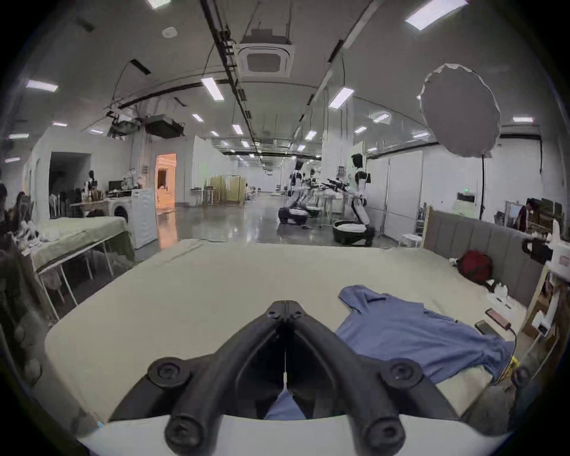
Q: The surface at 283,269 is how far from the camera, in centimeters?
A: 78.1 centimeters
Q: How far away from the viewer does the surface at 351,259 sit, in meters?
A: 0.941 meters
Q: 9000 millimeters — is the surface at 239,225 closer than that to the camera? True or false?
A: true
